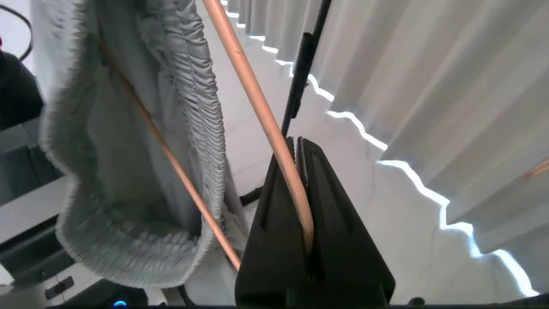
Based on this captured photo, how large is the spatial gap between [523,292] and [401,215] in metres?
0.531

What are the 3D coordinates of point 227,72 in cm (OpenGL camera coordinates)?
(-27.3, 50.7, -172.5)

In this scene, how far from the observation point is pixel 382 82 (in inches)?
53.22

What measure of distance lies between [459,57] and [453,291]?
35.83 inches

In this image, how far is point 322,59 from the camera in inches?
63.87

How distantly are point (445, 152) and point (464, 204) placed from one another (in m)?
0.240

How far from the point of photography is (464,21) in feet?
3.155

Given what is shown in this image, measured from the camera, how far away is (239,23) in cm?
206.8

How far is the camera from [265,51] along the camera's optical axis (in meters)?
1.917

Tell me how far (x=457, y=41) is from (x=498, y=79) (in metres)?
0.196

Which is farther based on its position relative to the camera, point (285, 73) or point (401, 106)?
point (285, 73)

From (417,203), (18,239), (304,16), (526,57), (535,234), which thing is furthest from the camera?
(304,16)

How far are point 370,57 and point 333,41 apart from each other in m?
0.254

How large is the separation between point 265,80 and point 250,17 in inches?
21.75

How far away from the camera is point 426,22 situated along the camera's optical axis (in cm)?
106.7

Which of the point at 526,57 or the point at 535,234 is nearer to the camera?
the point at 526,57

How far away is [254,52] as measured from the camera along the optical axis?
1.893m

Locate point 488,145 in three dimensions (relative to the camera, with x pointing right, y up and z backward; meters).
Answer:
(0.838, 0.033, -1.056)

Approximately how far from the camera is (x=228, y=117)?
1499 mm

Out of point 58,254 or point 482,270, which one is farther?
point 482,270

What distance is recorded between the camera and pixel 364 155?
1.448m

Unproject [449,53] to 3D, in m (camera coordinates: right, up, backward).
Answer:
(0.681, 0.383, -1.046)

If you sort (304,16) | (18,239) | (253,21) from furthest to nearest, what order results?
1. (253,21)
2. (304,16)
3. (18,239)
